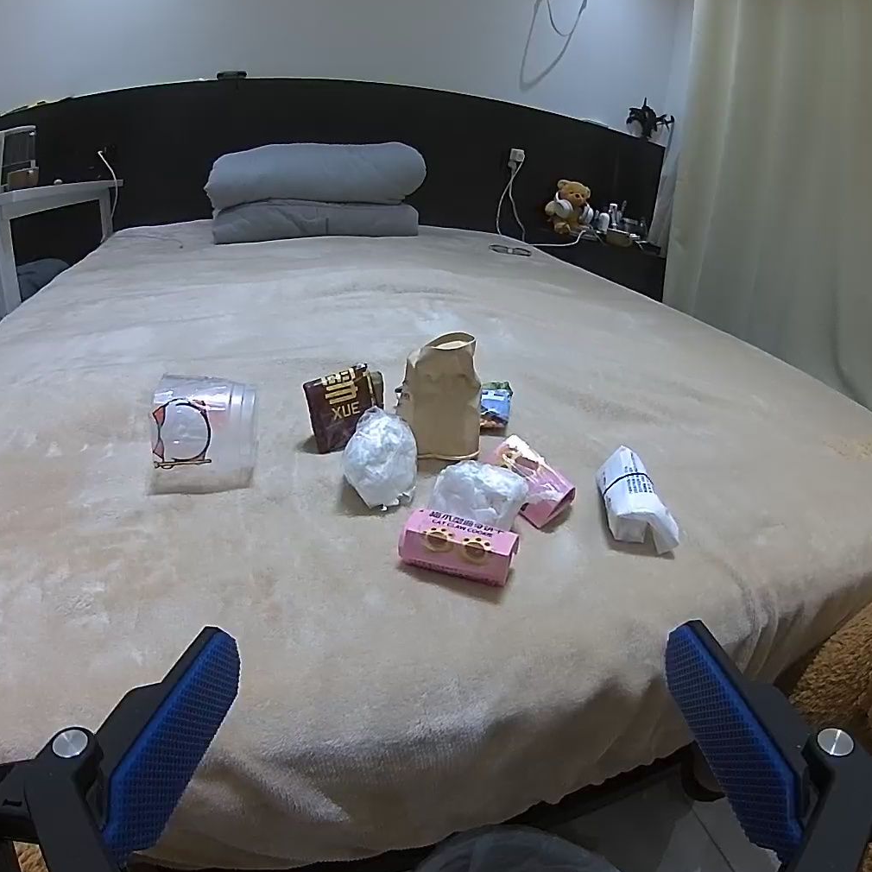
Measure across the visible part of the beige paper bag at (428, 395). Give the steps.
Actual size ≈ 5.6 cm
Edges: (400, 395), (479, 397)
Size in the image = sqrt((479 - 400)^2 + (397 - 395)^2) = 79 px
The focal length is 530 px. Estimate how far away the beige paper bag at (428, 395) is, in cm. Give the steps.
Depth = focal length * actual size / size in the image = 530 * 5.6 / 79 = 37.6 cm
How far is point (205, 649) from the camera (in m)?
0.098
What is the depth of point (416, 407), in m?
0.368
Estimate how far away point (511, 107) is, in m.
1.782
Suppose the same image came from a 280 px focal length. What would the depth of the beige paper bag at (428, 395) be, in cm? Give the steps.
Depth = focal length * actual size / size in the image = 280 * 5.6 / 79 = 19.8 cm
